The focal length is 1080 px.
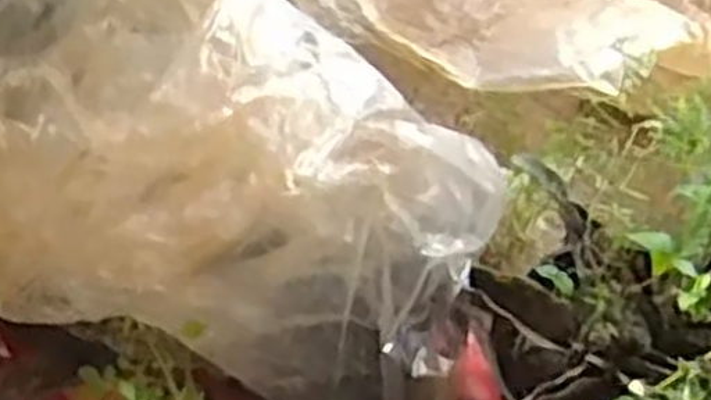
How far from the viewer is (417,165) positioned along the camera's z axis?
60.3 centimetres

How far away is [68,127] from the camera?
662 millimetres

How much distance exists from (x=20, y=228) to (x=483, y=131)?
1.461 ft

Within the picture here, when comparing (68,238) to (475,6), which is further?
(475,6)

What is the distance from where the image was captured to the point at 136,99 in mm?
689

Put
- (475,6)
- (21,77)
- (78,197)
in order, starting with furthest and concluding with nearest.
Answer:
(475,6), (21,77), (78,197)

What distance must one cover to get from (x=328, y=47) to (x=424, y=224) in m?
0.122

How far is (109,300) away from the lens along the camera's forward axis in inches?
23.00

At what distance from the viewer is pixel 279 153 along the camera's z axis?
56.9 cm

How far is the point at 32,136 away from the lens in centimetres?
59.4

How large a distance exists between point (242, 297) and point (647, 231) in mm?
238

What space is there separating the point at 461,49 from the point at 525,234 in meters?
0.173

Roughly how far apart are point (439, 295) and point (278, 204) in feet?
0.507

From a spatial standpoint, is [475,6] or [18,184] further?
[475,6]

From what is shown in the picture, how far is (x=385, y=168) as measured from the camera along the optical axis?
23.01 inches

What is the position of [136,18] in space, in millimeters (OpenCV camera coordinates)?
(-135, -112, 658)

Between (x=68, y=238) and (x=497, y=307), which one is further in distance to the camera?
(x=497, y=307)

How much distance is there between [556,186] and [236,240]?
8.59 inches

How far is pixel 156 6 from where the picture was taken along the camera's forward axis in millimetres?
644

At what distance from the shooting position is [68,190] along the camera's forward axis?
1.902ft

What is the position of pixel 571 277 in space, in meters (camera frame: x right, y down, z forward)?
(0.129, 0.046, 0.653)

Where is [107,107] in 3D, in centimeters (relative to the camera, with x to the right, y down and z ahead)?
(-16.1, -6.0, 69.8)

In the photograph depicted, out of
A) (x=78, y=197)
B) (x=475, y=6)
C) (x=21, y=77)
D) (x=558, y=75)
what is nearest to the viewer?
(x=78, y=197)
